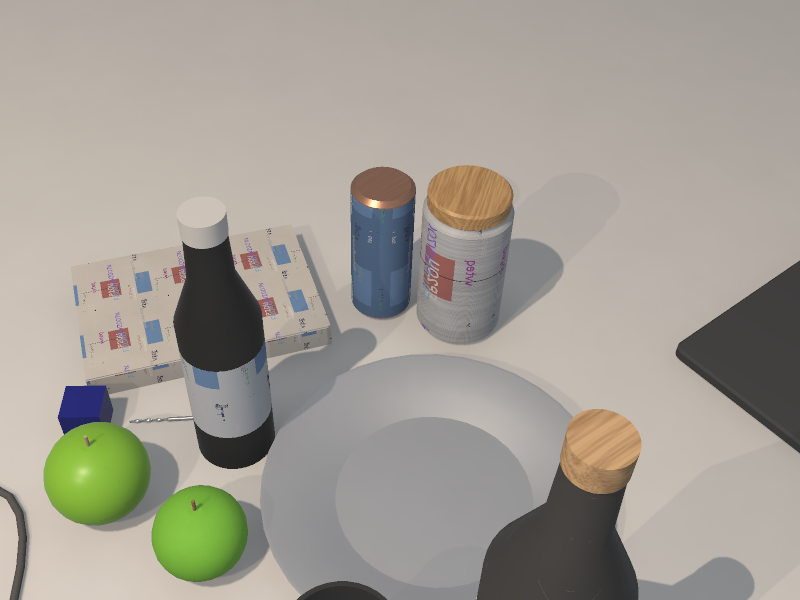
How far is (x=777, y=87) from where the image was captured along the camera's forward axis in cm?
112.0

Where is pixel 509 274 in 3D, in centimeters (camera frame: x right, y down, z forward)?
(10.3, -2.4, 87.7)

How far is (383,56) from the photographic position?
114.3 cm

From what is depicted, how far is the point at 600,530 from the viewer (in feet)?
1.298

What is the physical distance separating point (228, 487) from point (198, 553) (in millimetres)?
96

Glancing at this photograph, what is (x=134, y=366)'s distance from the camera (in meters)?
0.755

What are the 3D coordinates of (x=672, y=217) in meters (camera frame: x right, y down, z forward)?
(0.276, -0.083, 0.943)

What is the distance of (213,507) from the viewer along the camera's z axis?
624mm

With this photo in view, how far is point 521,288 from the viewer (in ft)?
2.834

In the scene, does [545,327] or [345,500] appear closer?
[345,500]

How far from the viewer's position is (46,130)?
1.014m

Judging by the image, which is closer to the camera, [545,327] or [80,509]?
[80,509]

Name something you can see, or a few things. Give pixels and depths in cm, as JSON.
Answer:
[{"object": "block", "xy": [84, 406], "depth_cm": 71.4}, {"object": "plate", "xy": [408, 474], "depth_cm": 71.1}]

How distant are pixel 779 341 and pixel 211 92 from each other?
668 mm

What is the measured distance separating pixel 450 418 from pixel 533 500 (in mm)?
96

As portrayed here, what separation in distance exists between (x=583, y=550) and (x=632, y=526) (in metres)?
0.305

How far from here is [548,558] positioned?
0.414 meters

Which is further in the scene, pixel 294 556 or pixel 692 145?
pixel 692 145
